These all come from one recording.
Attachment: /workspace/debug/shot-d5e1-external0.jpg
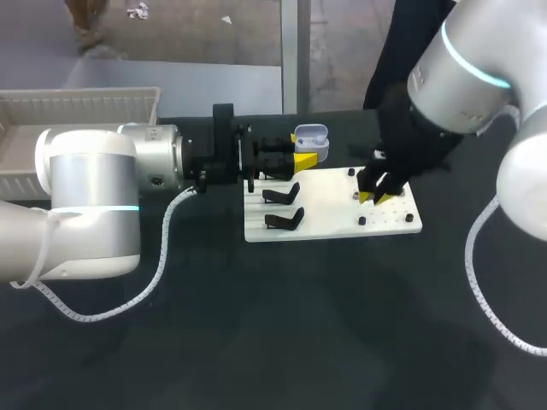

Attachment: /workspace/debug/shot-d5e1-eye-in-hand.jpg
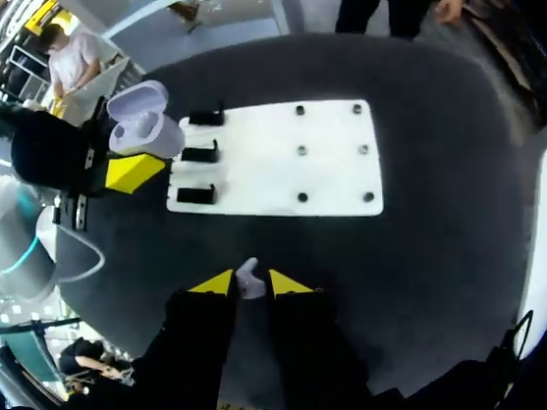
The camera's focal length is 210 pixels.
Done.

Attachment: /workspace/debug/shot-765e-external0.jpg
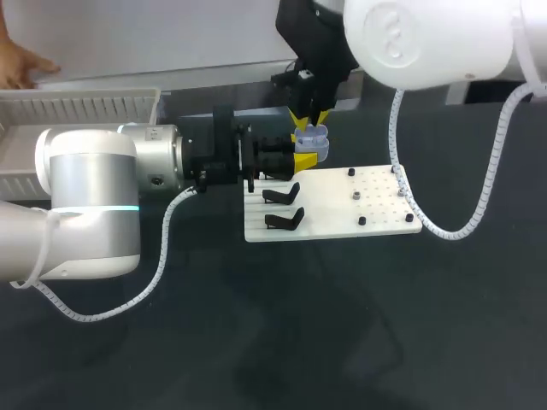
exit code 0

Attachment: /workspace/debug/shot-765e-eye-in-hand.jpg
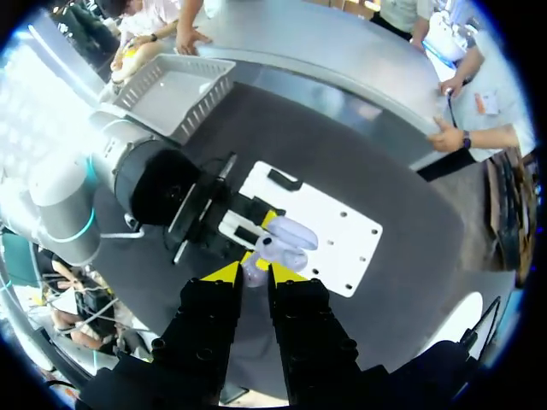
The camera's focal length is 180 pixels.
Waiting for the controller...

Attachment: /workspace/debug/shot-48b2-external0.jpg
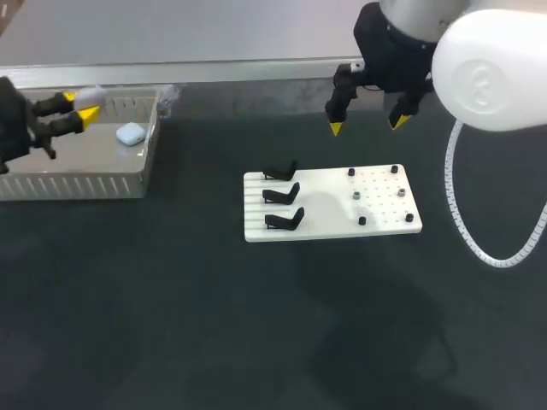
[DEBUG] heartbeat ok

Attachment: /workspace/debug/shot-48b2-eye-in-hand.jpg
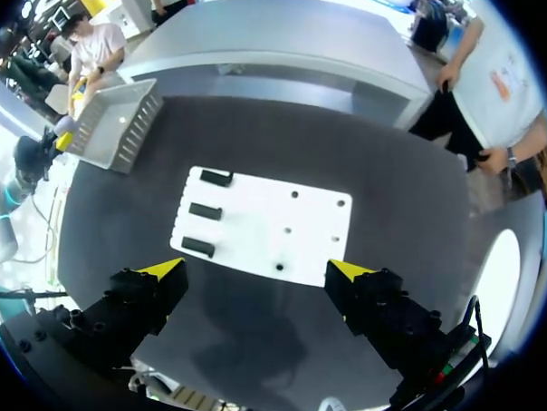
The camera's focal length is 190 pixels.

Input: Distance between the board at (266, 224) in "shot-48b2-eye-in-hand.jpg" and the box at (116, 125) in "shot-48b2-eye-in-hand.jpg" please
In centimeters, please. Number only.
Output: 52.5
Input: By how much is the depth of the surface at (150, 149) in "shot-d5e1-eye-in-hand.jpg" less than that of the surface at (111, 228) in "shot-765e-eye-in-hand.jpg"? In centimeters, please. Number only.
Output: 24.4
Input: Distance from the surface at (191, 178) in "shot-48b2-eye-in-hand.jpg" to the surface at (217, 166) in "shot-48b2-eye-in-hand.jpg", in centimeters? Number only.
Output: 5.3
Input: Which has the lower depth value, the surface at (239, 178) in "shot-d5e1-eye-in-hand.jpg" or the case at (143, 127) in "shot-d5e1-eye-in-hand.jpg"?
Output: case at (143, 127) in "shot-d5e1-eye-in-hand.jpg"
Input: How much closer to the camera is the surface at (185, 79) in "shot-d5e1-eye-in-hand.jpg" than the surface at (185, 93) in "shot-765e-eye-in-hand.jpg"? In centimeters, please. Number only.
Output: 8.3
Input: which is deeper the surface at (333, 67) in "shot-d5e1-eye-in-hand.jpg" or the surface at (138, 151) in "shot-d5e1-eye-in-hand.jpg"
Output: surface at (333, 67) in "shot-d5e1-eye-in-hand.jpg"
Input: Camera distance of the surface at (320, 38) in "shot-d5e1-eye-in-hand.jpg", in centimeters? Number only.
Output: 28.6
